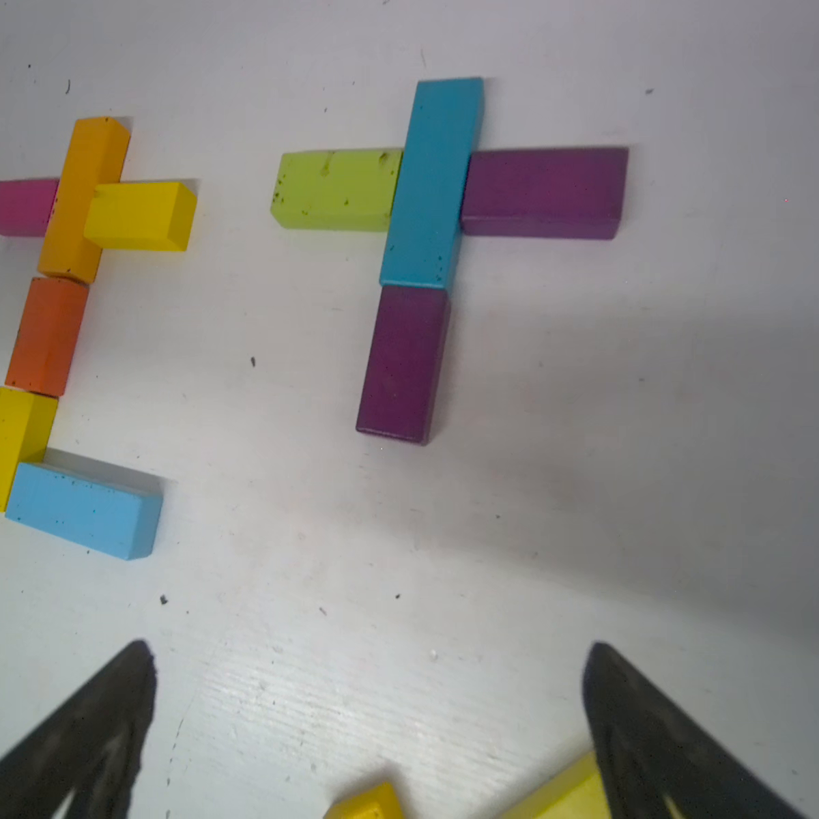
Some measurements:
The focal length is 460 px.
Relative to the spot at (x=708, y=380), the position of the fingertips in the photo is lower.
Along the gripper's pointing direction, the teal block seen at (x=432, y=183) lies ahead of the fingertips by 15.2 cm.
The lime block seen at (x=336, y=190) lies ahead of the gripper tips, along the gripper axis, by 16.4 cm.
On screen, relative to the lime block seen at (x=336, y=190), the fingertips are lower.
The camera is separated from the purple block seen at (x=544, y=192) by 17.9 cm.
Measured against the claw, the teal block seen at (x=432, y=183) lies right.
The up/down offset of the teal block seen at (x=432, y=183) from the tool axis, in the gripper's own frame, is 7.9 cm up.
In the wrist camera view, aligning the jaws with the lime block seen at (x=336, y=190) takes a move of 1.1 cm to the left and 7.6 cm up.
